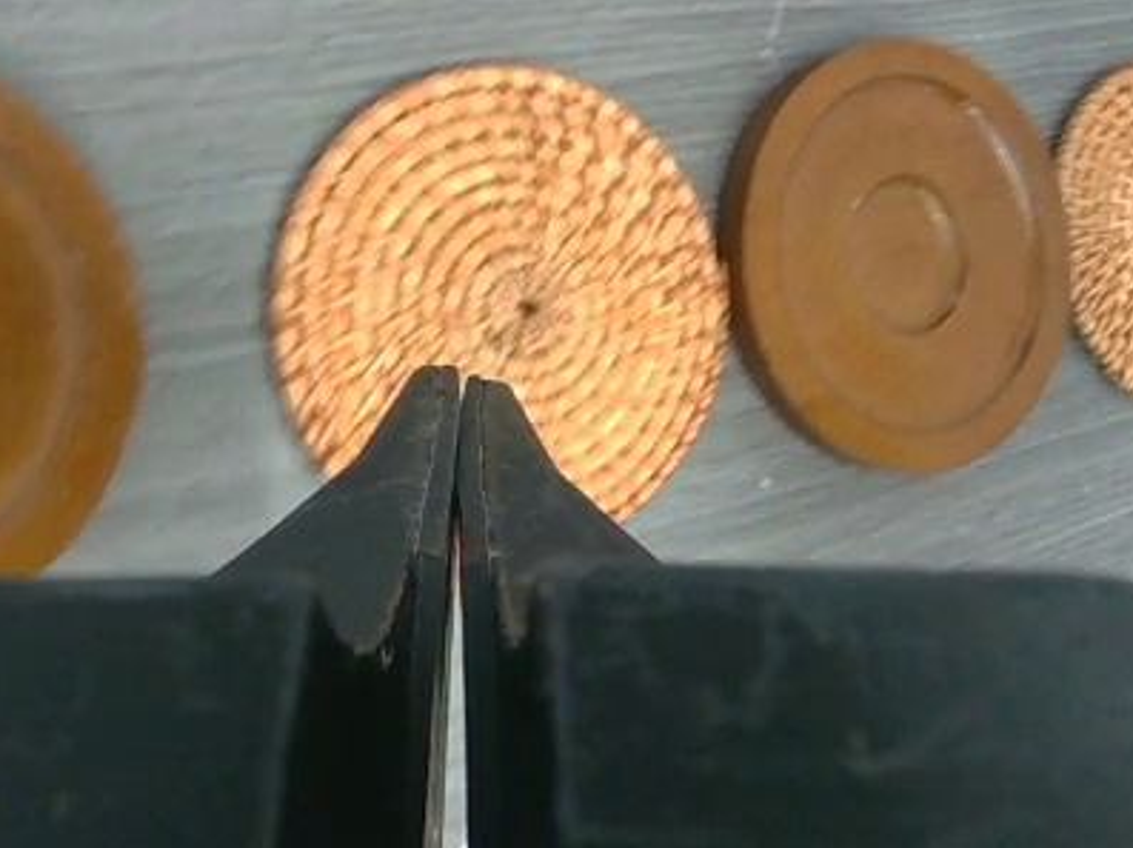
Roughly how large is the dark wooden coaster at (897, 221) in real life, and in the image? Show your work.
Physical size ≈ 10.5 cm
Opposite edges: (896, 41), (896, 466)
Size in the image = 466 - 41 = 425 px
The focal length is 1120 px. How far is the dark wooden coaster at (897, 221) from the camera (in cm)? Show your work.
Depth = focal length * physical size / size in the image = 1120 * 10.5 / 425 = 27.7 cm
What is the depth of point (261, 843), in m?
0.035
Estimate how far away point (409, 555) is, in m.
0.085
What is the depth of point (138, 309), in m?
0.206
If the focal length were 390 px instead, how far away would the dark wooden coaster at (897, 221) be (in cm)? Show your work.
Depth = focal length * physical size / size in the image = 390 * 10.5 / 425 = 9.6 cm
